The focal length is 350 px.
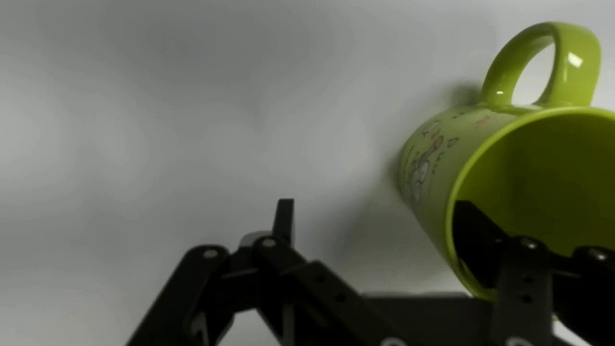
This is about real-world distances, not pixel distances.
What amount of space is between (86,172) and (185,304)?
19.3 centimetres

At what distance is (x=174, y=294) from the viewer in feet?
0.309

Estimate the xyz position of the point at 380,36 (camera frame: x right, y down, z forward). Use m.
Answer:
(0.043, -0.083, 0.212)

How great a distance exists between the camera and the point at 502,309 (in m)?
0.081

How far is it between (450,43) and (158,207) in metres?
0.216

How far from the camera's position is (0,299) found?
0.262 meters

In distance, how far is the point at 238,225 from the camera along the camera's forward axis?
24.2 centimetres

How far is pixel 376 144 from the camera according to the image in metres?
0.226

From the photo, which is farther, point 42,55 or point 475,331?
point 42,55

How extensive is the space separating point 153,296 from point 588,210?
27.0 centimetres

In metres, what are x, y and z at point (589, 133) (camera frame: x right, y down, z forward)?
(0.116, -0.017, 0.146)

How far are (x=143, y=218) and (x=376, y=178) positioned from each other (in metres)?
0.162

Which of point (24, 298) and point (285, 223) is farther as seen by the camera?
point (24, 298)

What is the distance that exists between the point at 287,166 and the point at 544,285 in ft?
0.534

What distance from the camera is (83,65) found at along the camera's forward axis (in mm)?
223

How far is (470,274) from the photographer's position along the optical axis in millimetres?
144

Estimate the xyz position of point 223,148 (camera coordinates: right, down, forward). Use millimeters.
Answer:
(-56, -17, 231)

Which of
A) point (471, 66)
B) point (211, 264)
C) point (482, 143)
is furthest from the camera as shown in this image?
point (471, 66)

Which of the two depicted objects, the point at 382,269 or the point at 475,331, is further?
the point at 382,269

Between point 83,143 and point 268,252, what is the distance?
0.615 ft

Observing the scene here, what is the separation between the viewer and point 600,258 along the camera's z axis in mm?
109

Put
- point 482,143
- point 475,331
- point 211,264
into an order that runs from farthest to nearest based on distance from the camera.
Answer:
1. point 482,143
2. point 211,264
3. point 475,331

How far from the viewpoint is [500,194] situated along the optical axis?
0.728 feet
